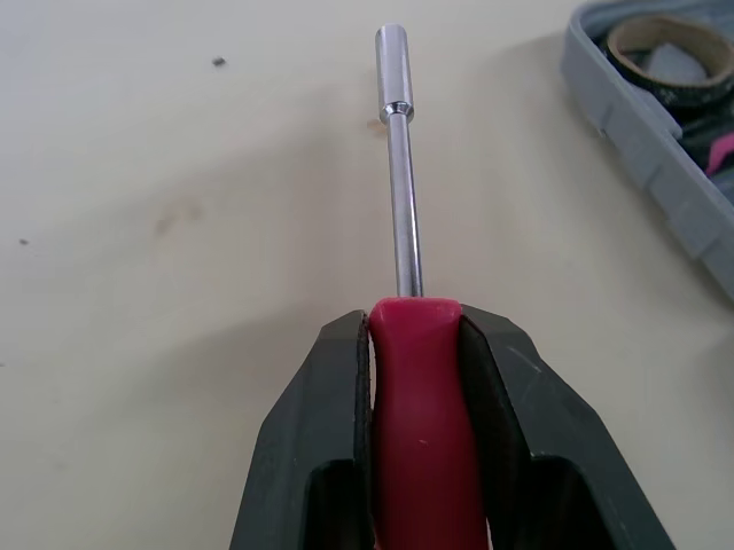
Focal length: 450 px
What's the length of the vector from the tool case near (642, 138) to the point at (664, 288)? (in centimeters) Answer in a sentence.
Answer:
Taking depth into account, the tool case near (642, 138) and the point at (664, 288) are 4.2 cm apart.
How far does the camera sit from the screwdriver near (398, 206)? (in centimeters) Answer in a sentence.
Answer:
In this image, the depth of the screwdriver near (398, 206) is roughly 11.3 cm.
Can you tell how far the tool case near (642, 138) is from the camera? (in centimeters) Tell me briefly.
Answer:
The tool case near (642, 138) sits 12.5 cm from the camera.
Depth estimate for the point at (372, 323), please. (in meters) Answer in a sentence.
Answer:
From the viewpoint of this photo, the point at (372, 323) is 0.092 m away.
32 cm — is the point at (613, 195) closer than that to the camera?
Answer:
yes
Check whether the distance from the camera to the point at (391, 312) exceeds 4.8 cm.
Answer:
yes
